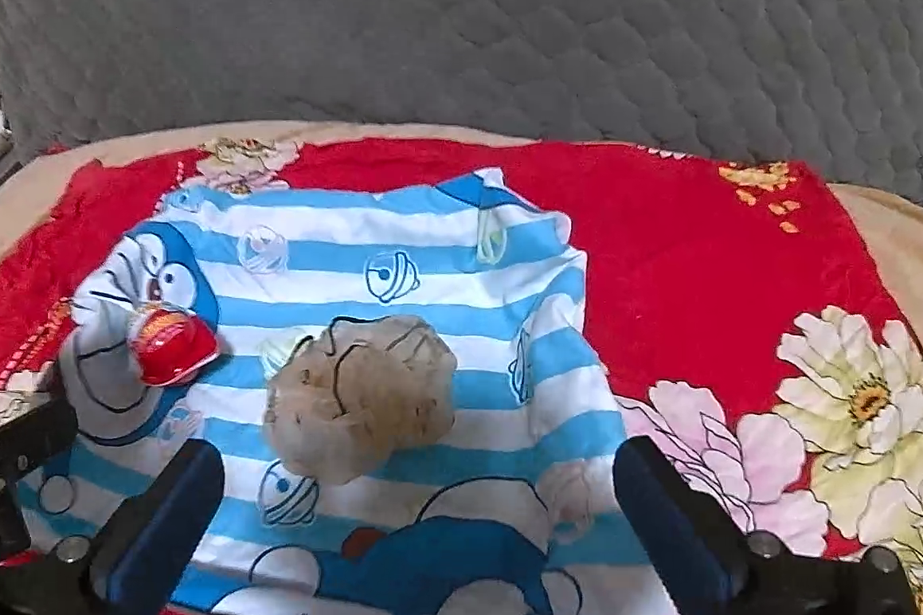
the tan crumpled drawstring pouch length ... 10.7 cm
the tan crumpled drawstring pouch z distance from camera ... 22.2 cm
